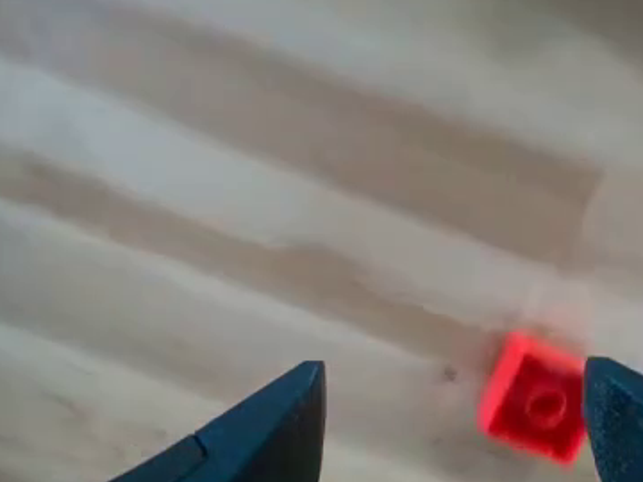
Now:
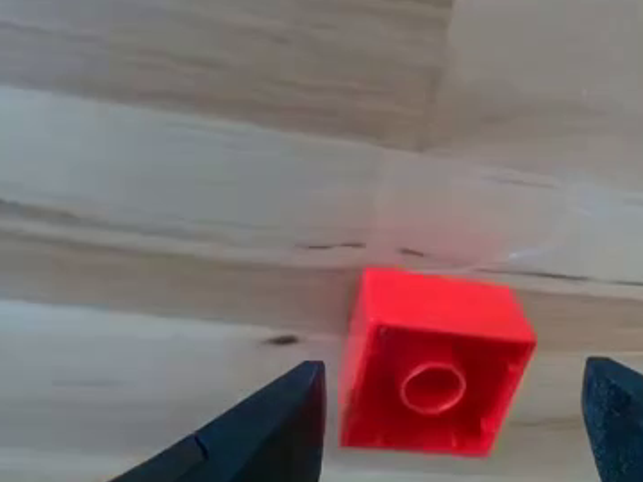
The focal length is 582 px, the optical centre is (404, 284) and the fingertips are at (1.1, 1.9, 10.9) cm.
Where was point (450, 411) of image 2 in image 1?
[555, 427]
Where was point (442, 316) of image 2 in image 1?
[562, 359]
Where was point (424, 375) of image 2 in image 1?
[540, 399]
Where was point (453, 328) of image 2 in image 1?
[563, 367]
